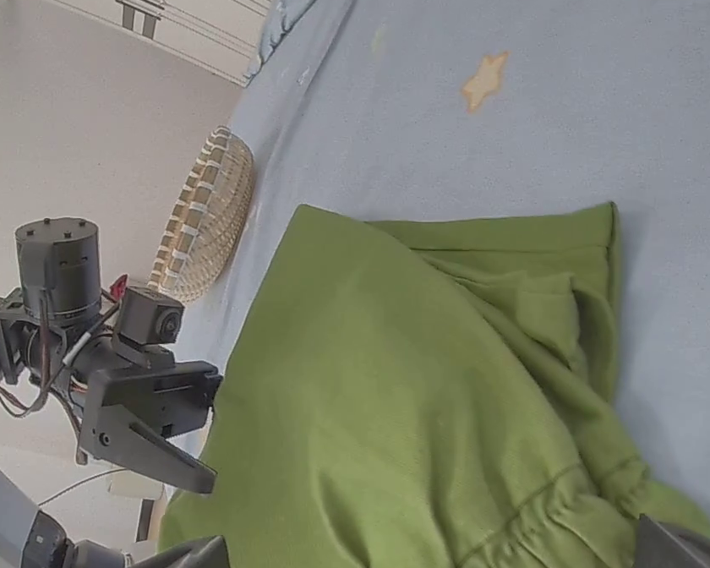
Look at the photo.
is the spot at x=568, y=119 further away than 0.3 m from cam No.
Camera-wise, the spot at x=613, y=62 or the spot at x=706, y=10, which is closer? spot at x=706, y=10
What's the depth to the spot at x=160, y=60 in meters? 2.337
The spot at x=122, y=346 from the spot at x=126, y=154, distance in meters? 2.743
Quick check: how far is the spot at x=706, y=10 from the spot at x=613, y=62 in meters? 0.041
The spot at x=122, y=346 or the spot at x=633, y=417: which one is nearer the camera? spot at x=633, y=417
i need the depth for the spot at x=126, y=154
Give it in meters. 2.553
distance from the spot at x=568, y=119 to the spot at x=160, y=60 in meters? 2.782
